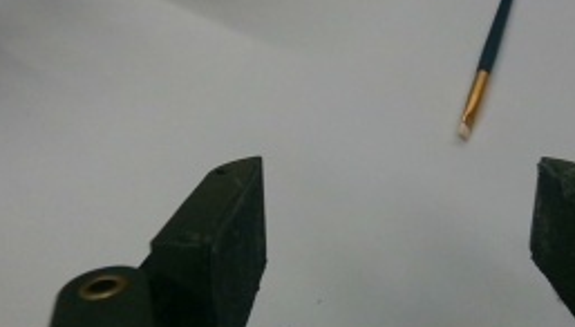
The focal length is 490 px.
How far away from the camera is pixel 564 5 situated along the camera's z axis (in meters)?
0.256

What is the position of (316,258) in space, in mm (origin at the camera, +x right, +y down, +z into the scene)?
(12, 38, 195)

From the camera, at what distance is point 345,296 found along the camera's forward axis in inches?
7.23

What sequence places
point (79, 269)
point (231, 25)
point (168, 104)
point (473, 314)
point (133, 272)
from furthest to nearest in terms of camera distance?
point (231, 25) → point (168, 104) → point (79, 269) → point (473, 314) → point (133, 272)

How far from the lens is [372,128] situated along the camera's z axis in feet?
0.752

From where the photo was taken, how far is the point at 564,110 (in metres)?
0.214

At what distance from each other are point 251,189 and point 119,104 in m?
0.201

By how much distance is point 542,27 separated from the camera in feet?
0.816

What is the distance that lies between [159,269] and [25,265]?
0.581 ft

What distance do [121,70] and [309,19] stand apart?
110 millimetres

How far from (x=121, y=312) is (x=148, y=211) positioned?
16.5 centimetres

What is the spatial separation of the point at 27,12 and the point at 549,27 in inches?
12.71

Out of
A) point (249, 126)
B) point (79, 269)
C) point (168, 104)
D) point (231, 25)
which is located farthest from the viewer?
point (231, 25)

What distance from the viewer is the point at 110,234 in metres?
0.222

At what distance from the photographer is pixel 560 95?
220 mm

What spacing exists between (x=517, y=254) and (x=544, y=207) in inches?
3.87

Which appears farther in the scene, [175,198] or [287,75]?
[287,75]

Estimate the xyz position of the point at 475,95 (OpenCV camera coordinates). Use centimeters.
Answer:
(9.0, -3.3, 22.2)

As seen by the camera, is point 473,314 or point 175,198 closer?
point 473,314

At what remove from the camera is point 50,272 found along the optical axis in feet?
0.711

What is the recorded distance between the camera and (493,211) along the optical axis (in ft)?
0.628

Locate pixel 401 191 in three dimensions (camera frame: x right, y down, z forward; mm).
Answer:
(49, 12, 206)

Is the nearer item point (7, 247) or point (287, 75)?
point (7, 247)
